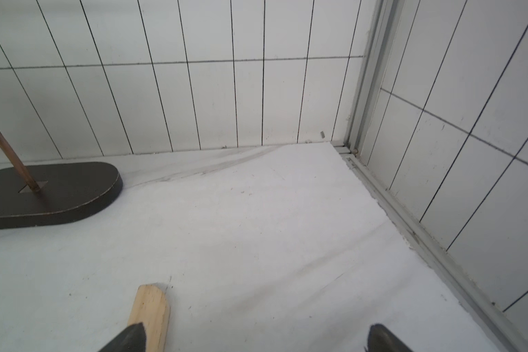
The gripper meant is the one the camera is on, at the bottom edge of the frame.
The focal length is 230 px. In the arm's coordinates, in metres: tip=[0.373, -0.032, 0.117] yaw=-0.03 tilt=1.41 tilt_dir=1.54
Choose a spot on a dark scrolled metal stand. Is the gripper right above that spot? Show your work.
Dark scrolled metal stand: at (29, 199)
Where the gripper would land: below the image
Gap right in the image ≈ -0.297 m
Gap up in the image ≈ 0.195 m
Image right, in the arm's axes = (cos(yaw), sin(yaw)) = (cos(-0.03), sin(-0.03)) = (1.000, -0.030)
Image up, in the arm's axes = (-sin(yaw), cos(yaw)) = (0.030, 1.000)
Move = gap right × image right + gap up × image up = -0.297 × (1.000, -0.030) + 0.195 × (0.030, 1.000) = (-0.291, 0.204) m
Goal = tip + move = (0.373, -0.032) + (-0.291, 0.204) = (0.082, 0.172) m
Distance to move = √((-0.291)² + 0.204²) = 0.355 m
Lined up (within 0.02 m)? 0.355 ≥ 0.02, so no
